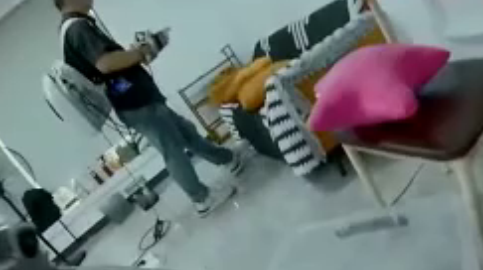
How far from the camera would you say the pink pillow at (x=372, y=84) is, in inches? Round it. About 22 in
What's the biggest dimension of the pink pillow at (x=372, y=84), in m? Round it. About 0.26 m
